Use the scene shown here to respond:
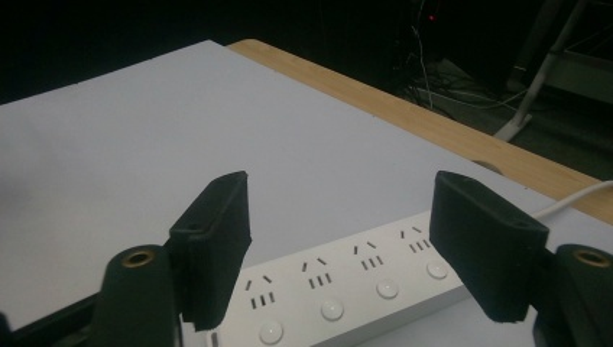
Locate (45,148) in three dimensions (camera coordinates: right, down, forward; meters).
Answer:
(-0.311, -0.030, 0.373)

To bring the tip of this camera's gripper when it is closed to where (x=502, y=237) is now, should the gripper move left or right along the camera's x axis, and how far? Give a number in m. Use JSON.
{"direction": "right", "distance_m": 0.036}

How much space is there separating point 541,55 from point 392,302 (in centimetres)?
175.2

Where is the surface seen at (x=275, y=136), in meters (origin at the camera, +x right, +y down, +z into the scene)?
(-0.039, -0.046, 0.397)

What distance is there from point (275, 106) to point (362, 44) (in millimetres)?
1346

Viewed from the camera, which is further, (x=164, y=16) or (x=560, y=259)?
(x=164, y=16)

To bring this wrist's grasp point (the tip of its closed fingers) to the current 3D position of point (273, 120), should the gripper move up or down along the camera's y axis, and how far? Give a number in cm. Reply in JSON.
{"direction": "up", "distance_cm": 7.7}

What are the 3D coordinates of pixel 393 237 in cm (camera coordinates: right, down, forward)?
(7.0, 5.2, 25.0)

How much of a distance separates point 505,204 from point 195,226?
0.075m

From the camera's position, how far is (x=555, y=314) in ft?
0.202

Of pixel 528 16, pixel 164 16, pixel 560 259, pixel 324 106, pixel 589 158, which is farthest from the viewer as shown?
pixel 589 158

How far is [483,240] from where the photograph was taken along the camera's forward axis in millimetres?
77

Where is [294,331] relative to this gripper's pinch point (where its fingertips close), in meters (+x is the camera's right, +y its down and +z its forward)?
(-0.016, 0.094, 0.085)

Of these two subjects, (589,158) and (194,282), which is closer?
(194,282)

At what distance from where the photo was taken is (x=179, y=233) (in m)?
0.066

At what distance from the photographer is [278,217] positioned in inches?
11.91

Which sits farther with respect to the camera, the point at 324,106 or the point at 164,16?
the point at 164,16

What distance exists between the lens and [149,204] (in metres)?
0.313

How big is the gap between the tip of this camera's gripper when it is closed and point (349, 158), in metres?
0.260

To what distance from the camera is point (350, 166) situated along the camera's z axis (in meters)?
0.357

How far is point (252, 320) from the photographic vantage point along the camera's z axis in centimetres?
20.2

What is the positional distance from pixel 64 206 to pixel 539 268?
37.7 centimetres

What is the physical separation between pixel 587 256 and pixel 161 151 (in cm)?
38.8

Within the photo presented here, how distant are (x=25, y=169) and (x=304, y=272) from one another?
34.0 cm

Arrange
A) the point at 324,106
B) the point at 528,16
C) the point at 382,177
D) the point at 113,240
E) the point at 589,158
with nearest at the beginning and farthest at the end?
the point at 113,240 < the point at 382,177 < the point at 324,106 < the point at 528,16 < the point at 589,158

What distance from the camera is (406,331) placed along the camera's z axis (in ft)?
0.750

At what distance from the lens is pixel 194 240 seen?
0.065 metres
